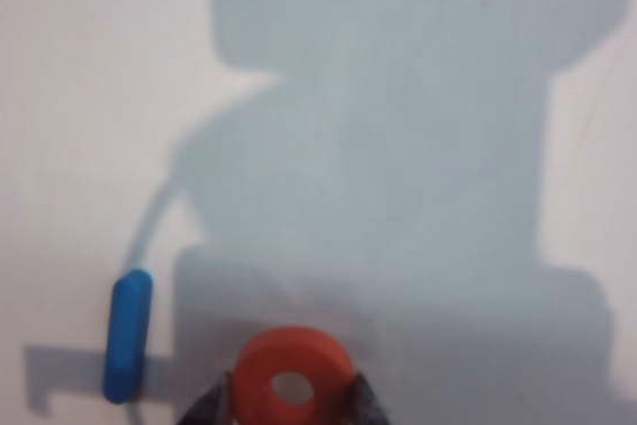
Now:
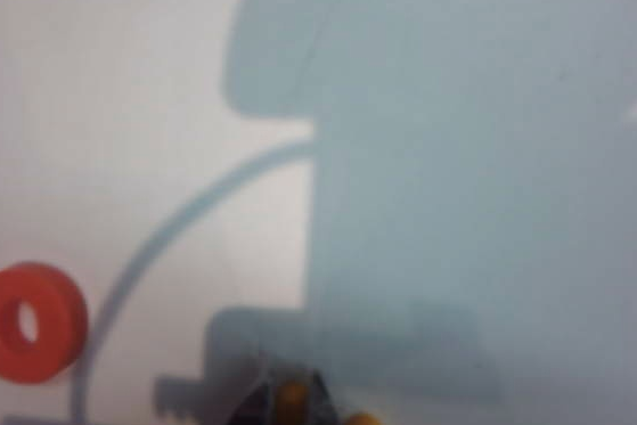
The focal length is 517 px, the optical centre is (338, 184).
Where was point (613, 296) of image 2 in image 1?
out of view
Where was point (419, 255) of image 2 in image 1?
out of view
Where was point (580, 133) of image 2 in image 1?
out of view
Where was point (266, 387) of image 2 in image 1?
on the gripper
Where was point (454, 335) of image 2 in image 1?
out of view
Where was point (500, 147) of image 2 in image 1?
out of view
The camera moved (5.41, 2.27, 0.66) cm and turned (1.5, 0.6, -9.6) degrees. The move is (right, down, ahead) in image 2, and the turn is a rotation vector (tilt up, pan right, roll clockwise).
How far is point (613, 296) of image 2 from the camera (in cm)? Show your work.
Same point in image 1: out of view, so can't triangulate
Estimated depth ≈ 9.4 cm
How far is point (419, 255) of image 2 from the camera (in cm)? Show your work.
Same point in image 1: out of view, so can't triangulate
Estimated depth ≈ 9.9 cm
